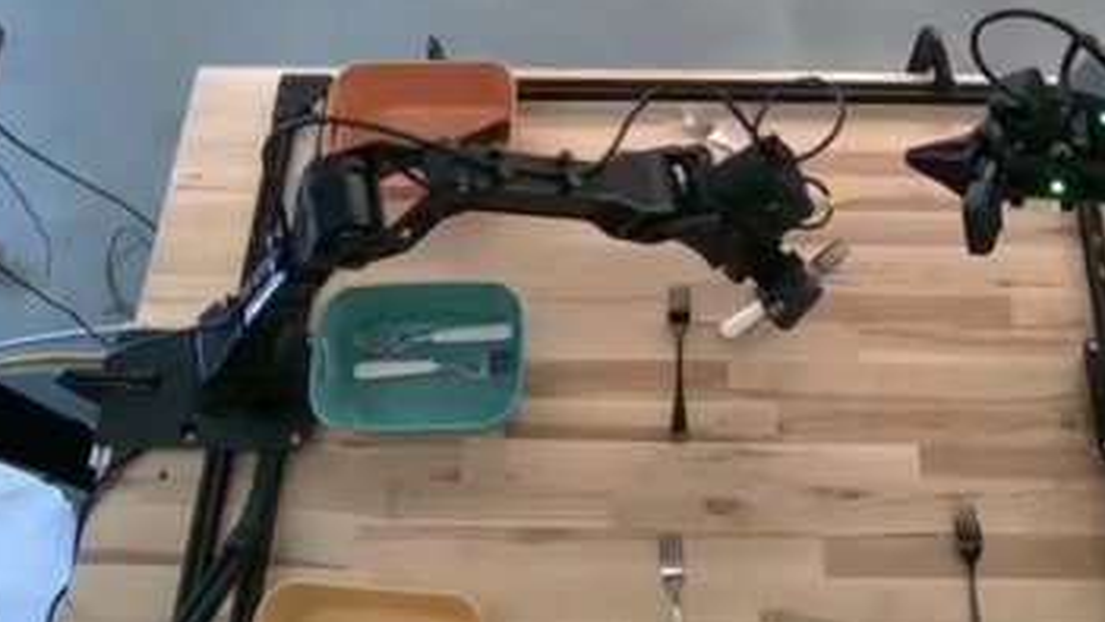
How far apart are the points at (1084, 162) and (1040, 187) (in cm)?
3.9
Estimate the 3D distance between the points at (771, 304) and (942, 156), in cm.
20.9
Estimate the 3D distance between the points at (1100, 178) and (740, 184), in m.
0.292
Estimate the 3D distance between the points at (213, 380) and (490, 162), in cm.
35.9
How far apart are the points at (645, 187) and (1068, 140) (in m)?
0.347
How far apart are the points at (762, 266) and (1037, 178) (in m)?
0.276
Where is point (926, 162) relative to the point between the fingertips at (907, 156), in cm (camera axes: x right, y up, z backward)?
1.2, -0.7, 2.0
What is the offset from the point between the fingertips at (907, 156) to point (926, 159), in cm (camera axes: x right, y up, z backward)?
1.2, -0.5, 2.2
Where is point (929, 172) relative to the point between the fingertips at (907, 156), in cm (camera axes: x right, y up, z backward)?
1.6, -1.5, 1.4
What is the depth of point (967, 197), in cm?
79.1
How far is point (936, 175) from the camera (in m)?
0.884
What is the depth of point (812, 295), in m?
0.937
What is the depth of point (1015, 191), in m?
0.837
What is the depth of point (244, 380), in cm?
91.6
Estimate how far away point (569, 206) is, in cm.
82.3
